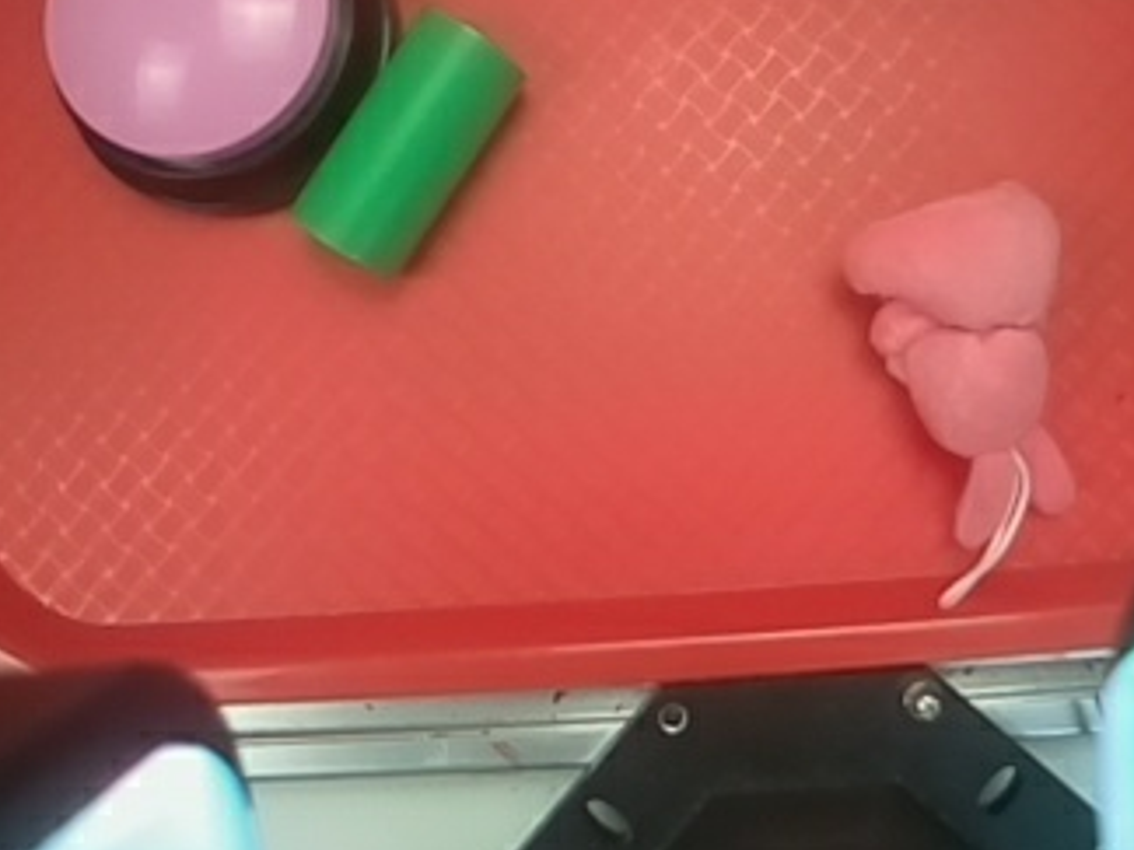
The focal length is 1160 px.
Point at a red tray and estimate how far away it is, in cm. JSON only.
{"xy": [656, 487], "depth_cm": 29.0}
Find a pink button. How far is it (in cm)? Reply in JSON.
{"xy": [201, 19], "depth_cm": 26.2}
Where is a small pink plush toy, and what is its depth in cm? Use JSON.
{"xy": [967, 337], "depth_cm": 26.6}
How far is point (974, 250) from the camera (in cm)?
26.4
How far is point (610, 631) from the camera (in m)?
0.279
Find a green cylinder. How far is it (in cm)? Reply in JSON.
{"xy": [411, 141], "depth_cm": 26.9}
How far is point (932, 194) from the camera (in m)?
0.297
